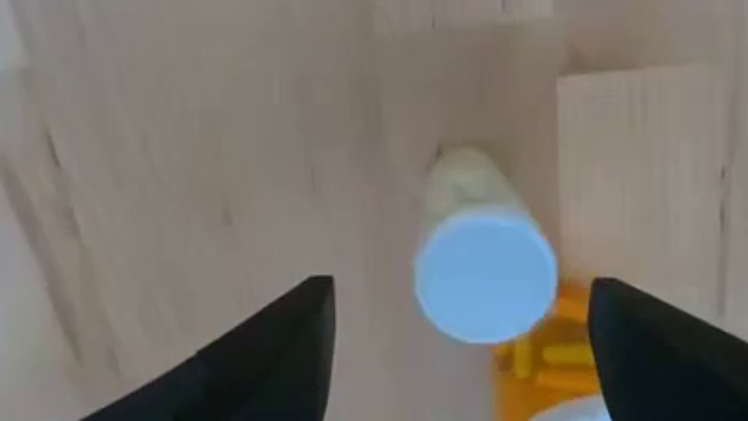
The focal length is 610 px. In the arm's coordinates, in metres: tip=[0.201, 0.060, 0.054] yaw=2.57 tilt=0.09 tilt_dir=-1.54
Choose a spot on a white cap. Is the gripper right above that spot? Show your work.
White cap: pixel (485, 258)
Going straight down, the gripper lands at: (464, 291)
Offset right in the picture ≈ 0.003 m
Offset up in the picture ≈ 0.006 m
Picture right, in the arm's axes = (cos(yaw), sin(yaw)) = (cos(2.57), sin(2.57)) = (-0.841, 0.541)
Picture up, in the arm's axes = (-sin(yaw), cos(yaw)) = (-0.541, -0.841)
Move = offset right × picture right + offset up × picture up = 0.003 × (-0.841, 0.541) + 0.006 × (-0.541, -0.841) = (-0.006, -0.003) m
Goal = tip + move = (0.201, 0.060) + (-0.006, -0.003) = (0.195, 0.057) m
Distance to move = √((-0.006)² + (-0.003)²) = 0.007 m
Lined up (within 0.02 m)? 0.007 < 0.02, so yes
